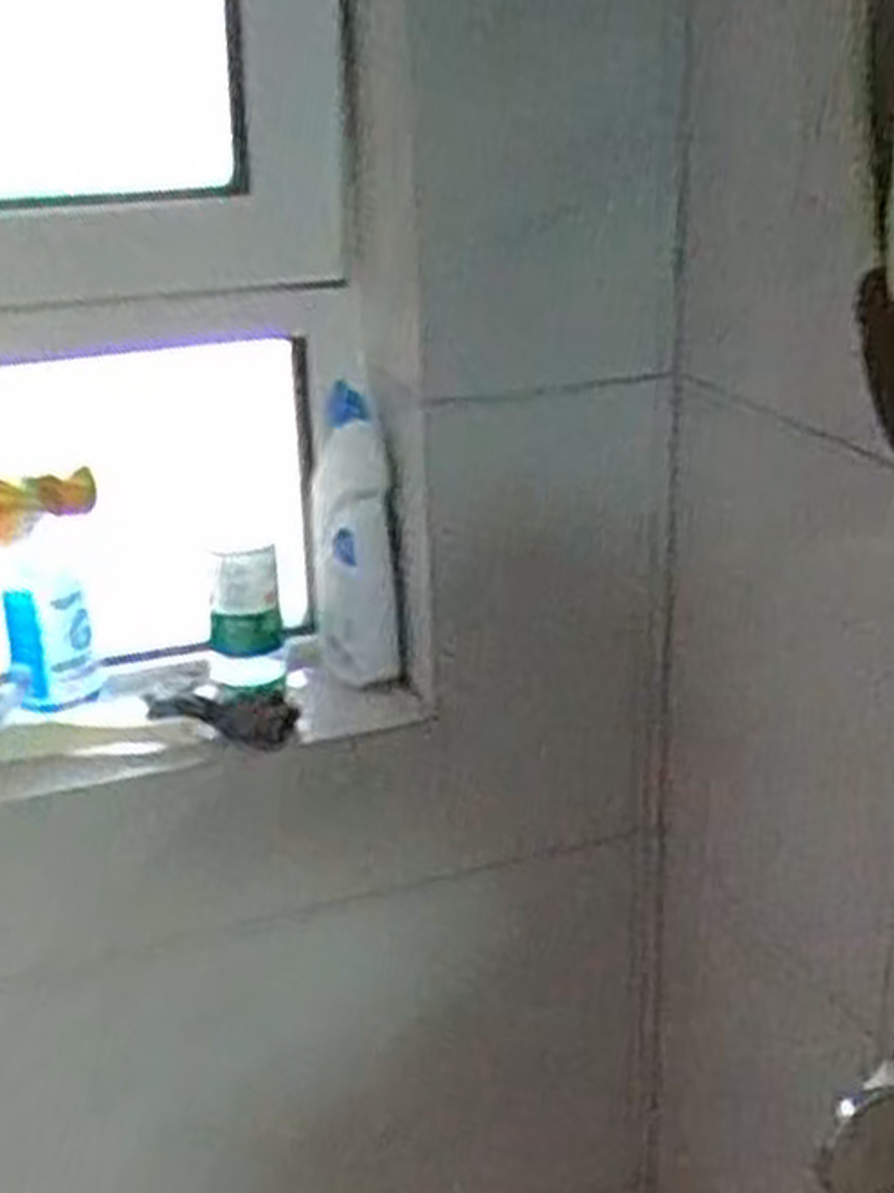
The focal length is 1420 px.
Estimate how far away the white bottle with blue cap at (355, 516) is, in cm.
116.9
